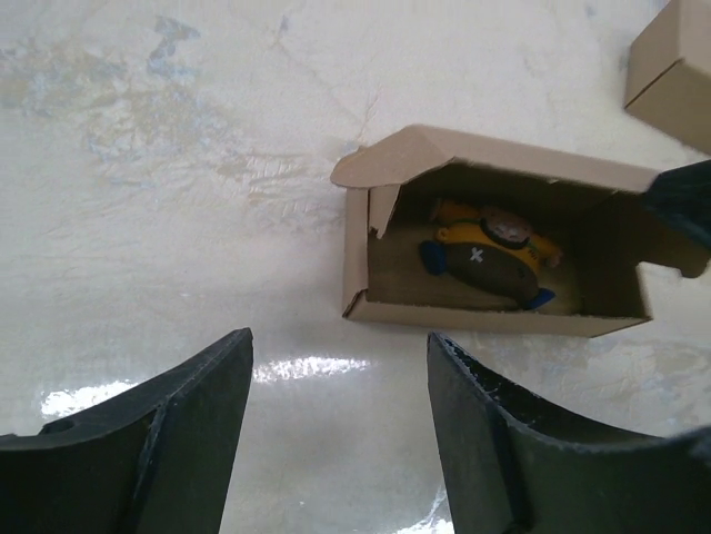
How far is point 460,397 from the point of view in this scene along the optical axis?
10.2 cm

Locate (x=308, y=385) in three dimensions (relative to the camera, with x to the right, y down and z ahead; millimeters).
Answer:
(-31, 65, 246)

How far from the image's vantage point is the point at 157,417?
7.9 centimetres

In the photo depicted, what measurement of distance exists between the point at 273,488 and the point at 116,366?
0.342ft

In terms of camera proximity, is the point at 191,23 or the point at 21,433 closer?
the point at 21,433

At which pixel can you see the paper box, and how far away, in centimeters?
[500,251], 27.4 centimeters

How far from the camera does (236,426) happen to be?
127mm

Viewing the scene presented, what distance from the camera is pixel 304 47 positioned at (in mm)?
338

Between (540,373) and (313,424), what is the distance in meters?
0.15

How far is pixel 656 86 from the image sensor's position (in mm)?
377

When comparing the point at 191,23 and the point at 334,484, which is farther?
the point at 191,23

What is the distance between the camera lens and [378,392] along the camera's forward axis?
25.4cm

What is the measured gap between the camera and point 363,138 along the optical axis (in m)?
0.32

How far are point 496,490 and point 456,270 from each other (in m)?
0.21

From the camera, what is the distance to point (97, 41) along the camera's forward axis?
0.29 meters

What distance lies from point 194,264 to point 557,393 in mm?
243

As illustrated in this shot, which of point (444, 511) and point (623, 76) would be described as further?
point (623, 76)

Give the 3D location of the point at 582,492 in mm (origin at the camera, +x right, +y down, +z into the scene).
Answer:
(26, 26, 50)
